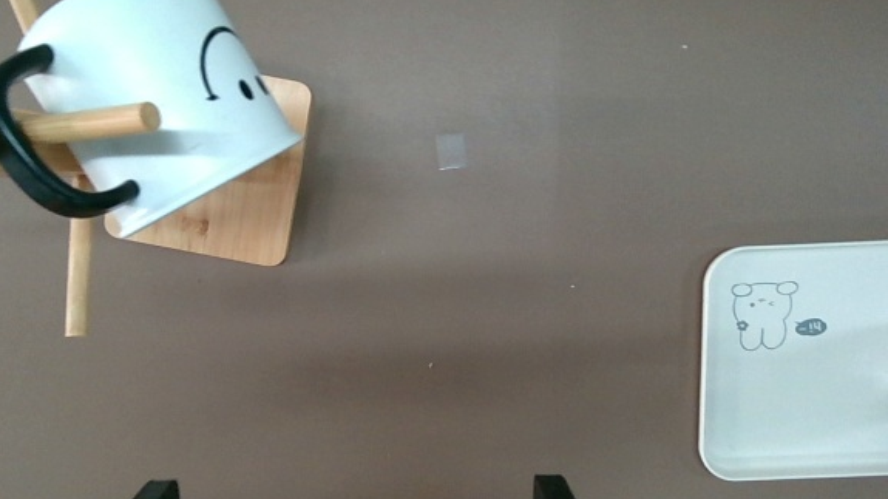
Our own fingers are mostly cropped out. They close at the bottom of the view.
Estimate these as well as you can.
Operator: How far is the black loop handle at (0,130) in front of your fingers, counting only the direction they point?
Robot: 45 millimetres
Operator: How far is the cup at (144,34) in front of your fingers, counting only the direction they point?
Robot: 74 millimetres
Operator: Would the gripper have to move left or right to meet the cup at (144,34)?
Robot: left
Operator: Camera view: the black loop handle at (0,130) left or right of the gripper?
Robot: left
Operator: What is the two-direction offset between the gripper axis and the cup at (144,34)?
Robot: 86 millimetres to the left / 143 millimetres up
